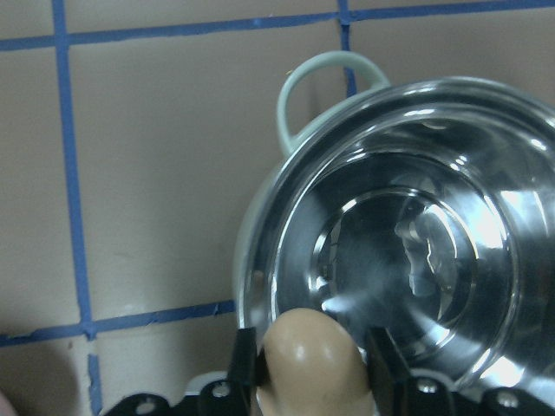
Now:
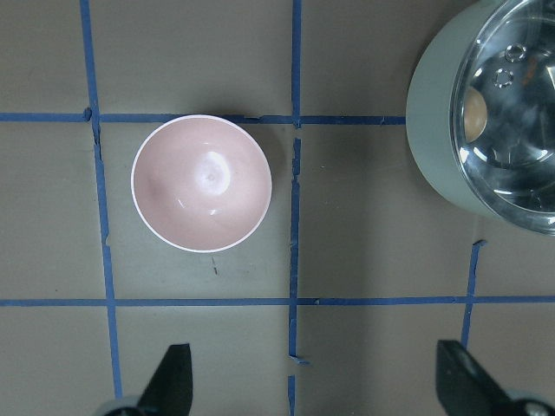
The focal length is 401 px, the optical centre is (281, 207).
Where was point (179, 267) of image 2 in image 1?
out of view
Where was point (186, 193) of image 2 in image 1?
out of view
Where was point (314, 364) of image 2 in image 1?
out of view
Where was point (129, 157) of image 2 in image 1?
out of view
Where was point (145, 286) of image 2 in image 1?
out of view
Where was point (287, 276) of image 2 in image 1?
out of view
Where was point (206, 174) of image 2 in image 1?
out of view
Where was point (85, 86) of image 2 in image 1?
out of view
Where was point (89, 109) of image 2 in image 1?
out of view
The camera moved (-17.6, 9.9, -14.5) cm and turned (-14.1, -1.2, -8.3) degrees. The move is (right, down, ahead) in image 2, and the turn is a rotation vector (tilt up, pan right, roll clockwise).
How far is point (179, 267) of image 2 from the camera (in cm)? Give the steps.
Same point in image 1: out of view, so can't triangulate
Depth ≈ 52.2 cm
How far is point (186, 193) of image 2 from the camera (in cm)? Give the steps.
Same point in image 1: out of view, so can't triangulate
Depth ≈ 48.9 cm
